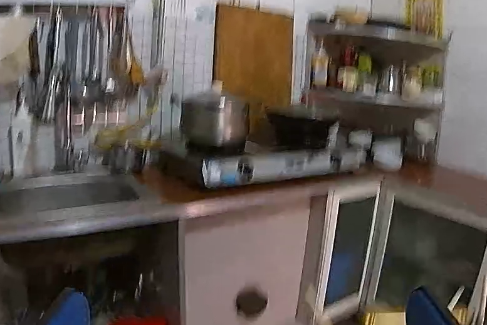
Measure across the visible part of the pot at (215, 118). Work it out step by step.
Real size ≈ 23.3 cm
Edge pixels: (181, 114), (249, 114)
Size in the image = 249 - 181 = 68 px
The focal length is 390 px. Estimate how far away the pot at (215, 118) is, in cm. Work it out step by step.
Distance from the camera = focal length · real size / size in the image = 390 · 23.3 / 68 = 133.6 cm
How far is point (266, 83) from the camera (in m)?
1.805
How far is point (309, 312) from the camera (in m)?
1.554
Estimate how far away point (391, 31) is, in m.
1.698
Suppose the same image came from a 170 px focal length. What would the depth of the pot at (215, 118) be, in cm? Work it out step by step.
Distance from the camera = focal length · real size / size in the image = 170 · 23.3 / 68 = 58.2 cm
